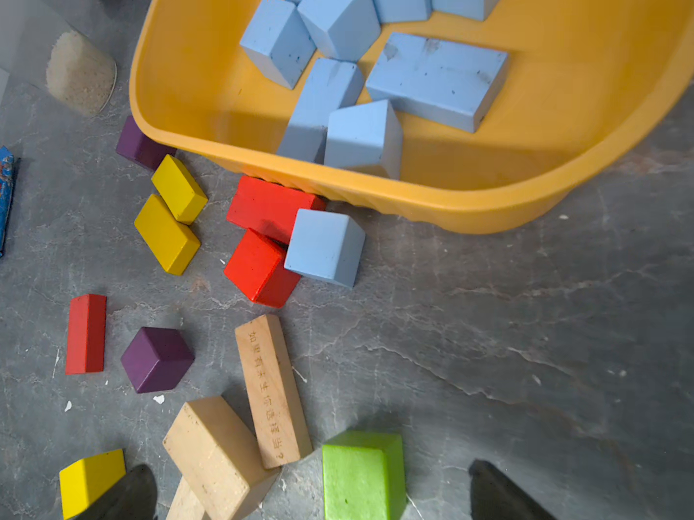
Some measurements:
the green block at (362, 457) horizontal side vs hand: right
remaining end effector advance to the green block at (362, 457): 3.2 centimetres
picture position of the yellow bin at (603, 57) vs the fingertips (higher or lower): higher
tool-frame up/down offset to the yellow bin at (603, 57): 10.8 centimetres up
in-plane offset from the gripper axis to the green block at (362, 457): 2.1 centimetres to the right, 3.1 centimetres down
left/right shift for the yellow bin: 12.3 centimetres to the right
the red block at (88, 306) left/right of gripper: left
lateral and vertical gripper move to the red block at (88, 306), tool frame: 18.5 centimetres to the left, 4.3 centimetres down
